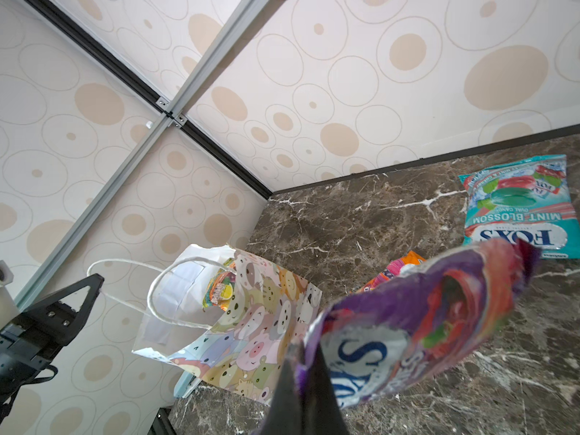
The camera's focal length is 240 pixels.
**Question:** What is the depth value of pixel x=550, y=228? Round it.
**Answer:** I'd estimate 29 cm.

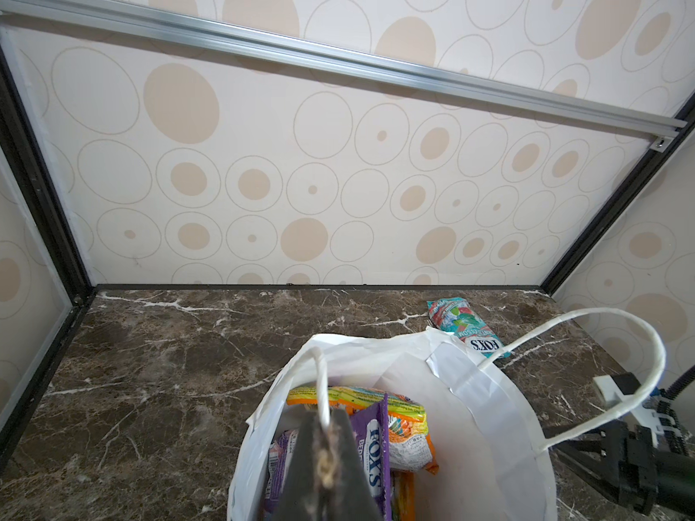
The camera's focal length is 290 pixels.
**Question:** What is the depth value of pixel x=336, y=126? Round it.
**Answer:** I'd estimate 51 cm.

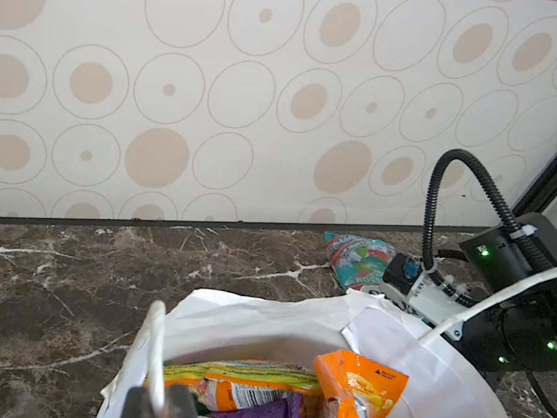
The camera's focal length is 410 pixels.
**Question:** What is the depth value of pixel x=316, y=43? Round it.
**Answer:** I'd estimate 60 cm.

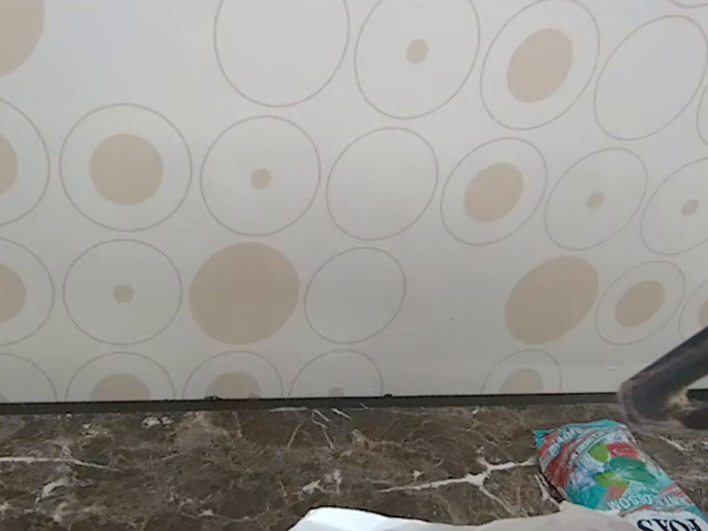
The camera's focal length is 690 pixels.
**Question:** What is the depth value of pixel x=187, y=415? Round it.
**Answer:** I'd estimate 63 cm.

